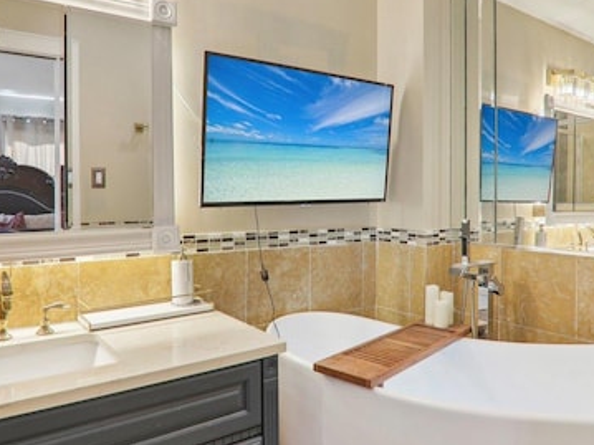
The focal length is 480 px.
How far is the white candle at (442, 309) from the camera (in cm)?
230.1
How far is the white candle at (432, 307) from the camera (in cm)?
233.6
